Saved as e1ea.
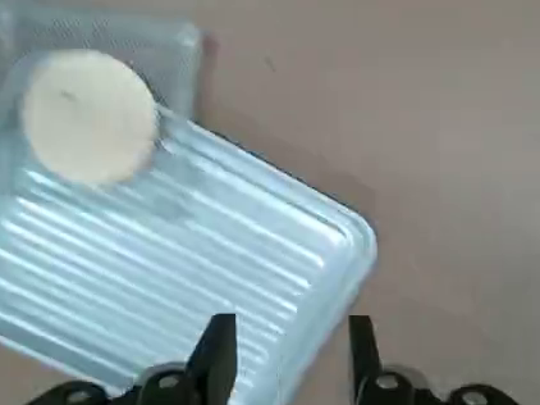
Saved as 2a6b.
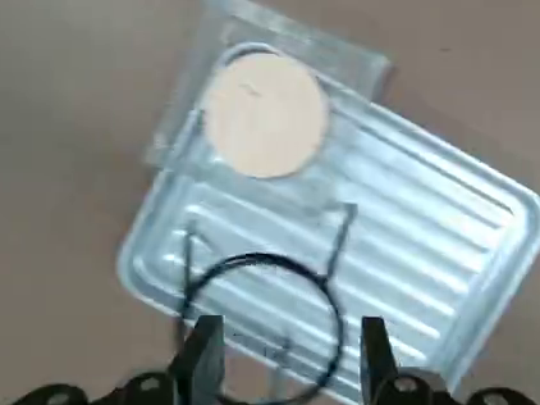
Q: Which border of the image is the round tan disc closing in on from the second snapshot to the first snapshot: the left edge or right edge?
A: Left edge.
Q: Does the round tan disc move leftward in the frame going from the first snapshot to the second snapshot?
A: No.
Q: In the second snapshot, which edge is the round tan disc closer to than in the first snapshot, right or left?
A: Right.
